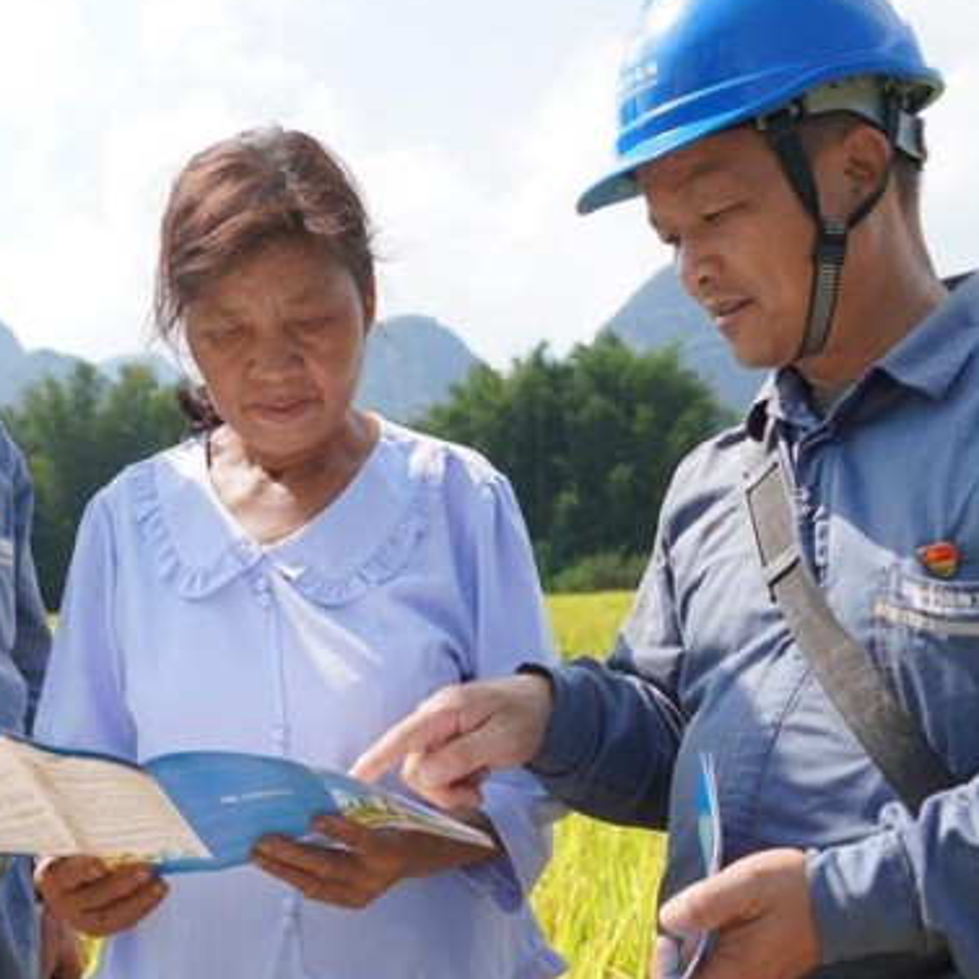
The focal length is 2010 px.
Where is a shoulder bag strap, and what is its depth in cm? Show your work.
Position in the image: (834, 640)
Opposite edges: (743, 473), (923, 801)
Size in the image = sqrt((923 - 743)^2 + (801 - 473)^2) = 374 px
Real size: about 29.3 cm
Distance from the camera = focal length * real size / size in the image = 2010 * 29.3 / 374 = 157.5 cm
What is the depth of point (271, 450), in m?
2.009
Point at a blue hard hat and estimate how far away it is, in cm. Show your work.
Position in the image: (759, 50)
Opposite edges: (619, 86), (904, 22)
Size in the image = sqrt((904 - 619)^2 + (86 - 22)^2) = 292 px
Real size: about 24.6 cm
Distance from the camera = focal length * real size / size in the image = 2010 * 24.6 / 292 = 169.3 cm
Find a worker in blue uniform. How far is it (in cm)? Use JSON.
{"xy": [951, 588], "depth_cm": 153.3}
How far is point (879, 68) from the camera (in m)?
1.670
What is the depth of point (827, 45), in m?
1.665
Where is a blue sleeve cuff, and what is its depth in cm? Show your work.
Position in the image: (866, 899)
Opposite edges: (845, 845), (884, 951)
Size in the image = sqrt((884 - 845)^2 + (951 - 845)^2) = 113 px
Real size: about 8.3 cm
Distance from the camera = focal length * real size / size in the image = 2010 * 8.3 / 113 = 147.6 cm
